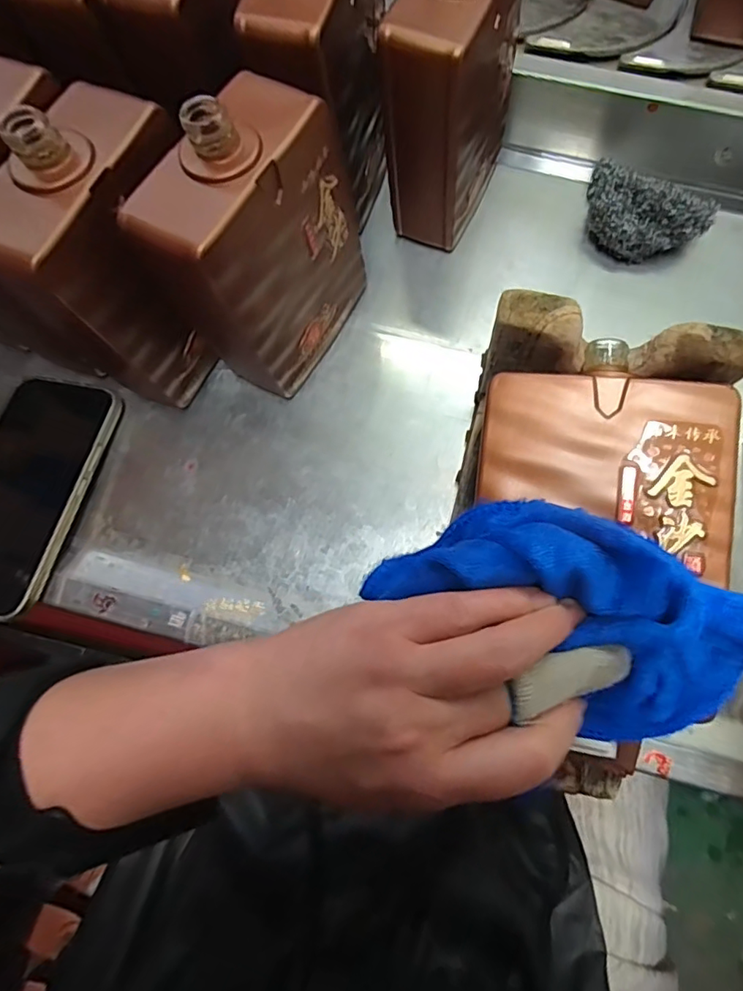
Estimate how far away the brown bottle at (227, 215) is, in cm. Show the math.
Edge pixels: (326, 105), (193, 327)
Physical size ≈ 15.5 cm
Apparent size = sqrt((326 - 193)^2 + (327 - 105)^2) = 259 px
Focal length ≈ 530 px
Depth = focal length * physical size / apparent size = 530 * 15.5 / 259 = 31.7 cm
